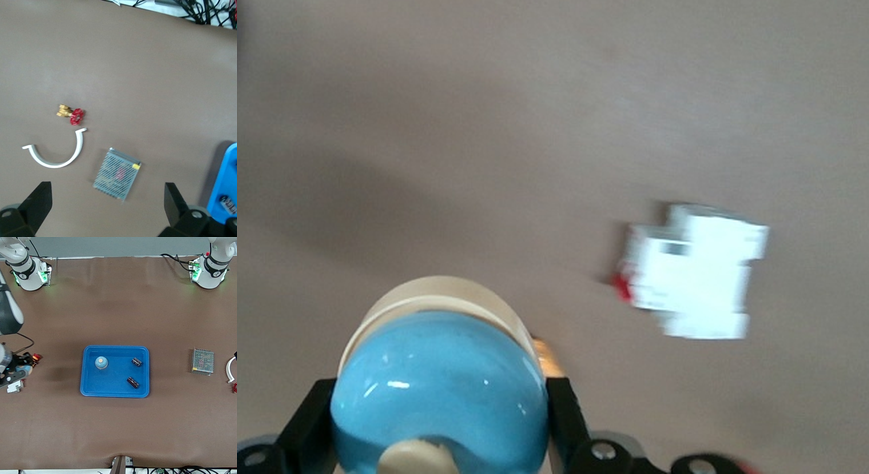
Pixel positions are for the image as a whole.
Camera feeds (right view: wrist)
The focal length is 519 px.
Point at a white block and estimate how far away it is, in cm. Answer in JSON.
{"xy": [695, 275], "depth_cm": 30.7}
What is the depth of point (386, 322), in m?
0.137
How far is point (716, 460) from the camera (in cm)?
10.4
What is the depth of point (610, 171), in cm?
33.0
